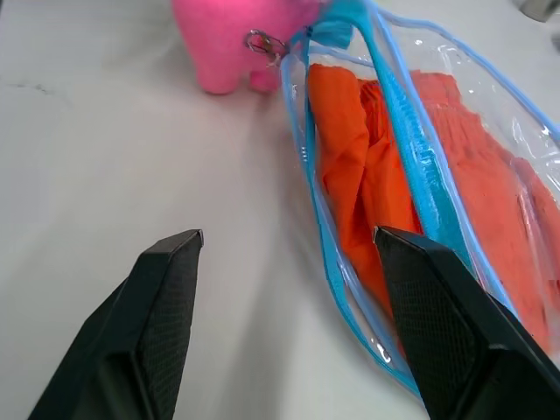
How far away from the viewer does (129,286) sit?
0.217 ft

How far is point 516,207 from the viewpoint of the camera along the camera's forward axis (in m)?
0.202

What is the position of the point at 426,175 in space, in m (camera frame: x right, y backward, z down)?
(0.061, -0.139, -0.013)

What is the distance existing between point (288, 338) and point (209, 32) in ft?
0.548

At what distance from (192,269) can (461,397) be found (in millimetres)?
66

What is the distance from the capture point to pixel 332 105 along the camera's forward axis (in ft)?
0.546

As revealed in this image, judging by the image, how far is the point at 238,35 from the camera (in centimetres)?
19.4

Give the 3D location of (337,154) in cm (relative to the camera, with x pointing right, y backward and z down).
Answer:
(2.9, -16.3, -2.6)

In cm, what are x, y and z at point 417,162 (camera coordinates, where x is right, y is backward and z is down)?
(5.8, -13.9, -1.9)

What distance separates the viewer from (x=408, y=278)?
81 mm

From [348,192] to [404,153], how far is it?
0.031 meters

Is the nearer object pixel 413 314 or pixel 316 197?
pixel 413 314

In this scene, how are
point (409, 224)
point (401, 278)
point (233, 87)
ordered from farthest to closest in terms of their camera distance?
1. point (233, 87)
2. point (409, 224)
3. point (401, 278)

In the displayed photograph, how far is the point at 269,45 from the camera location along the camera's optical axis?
0.663ft

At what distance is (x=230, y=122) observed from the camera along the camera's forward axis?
23.6 cm

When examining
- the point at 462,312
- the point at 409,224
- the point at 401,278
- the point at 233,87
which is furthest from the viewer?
the point at 233,87

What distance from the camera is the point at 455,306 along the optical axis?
0.204ft

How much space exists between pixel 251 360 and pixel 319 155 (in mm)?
102

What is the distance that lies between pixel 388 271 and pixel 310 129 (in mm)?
106

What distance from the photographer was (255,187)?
0.208m

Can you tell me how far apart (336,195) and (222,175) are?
7.6cm

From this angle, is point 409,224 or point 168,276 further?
point 409,224

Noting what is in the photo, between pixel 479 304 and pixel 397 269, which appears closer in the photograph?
pixel 479 304
